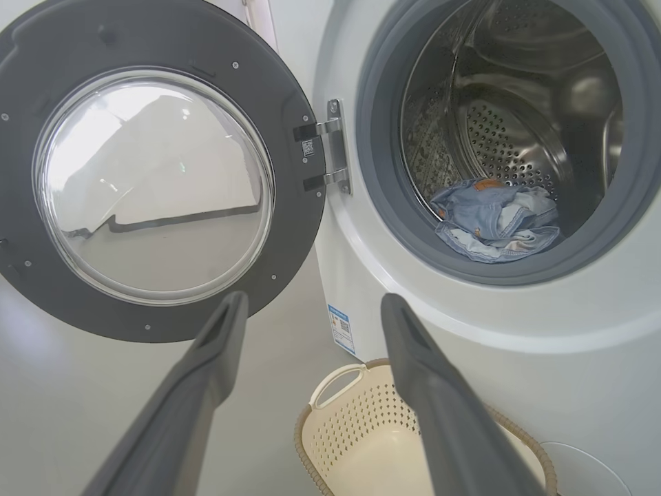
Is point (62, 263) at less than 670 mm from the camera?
Yes

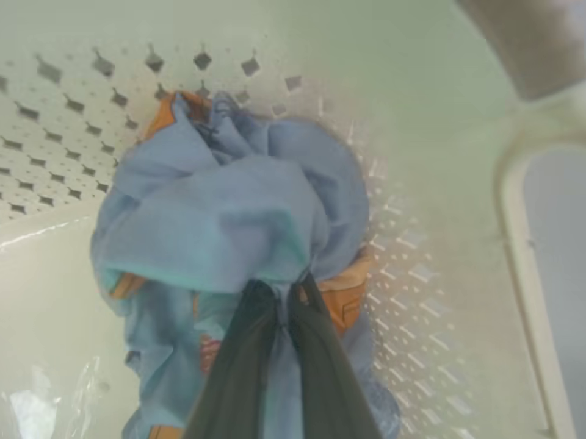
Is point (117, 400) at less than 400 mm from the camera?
Yes

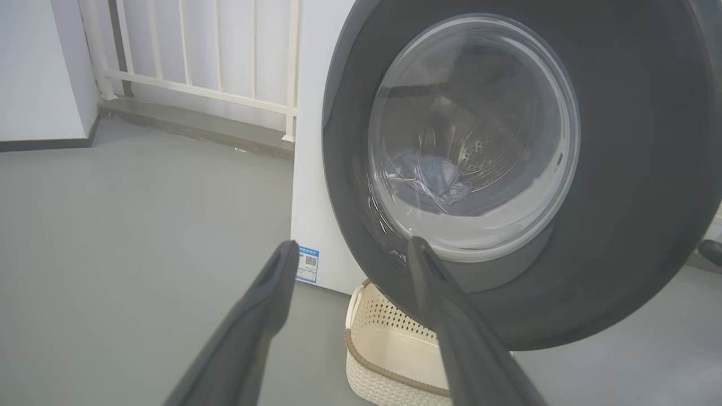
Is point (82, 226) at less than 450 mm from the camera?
No

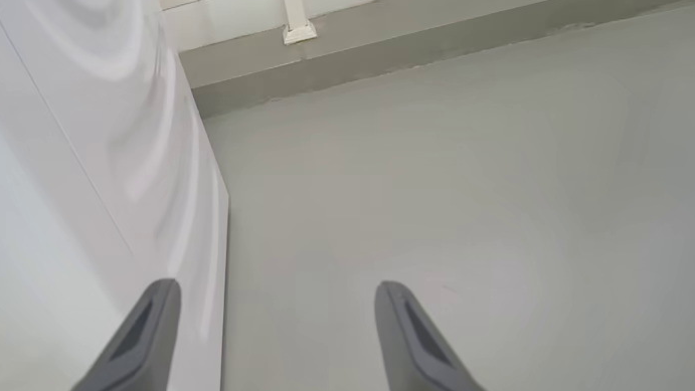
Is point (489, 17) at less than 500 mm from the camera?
No

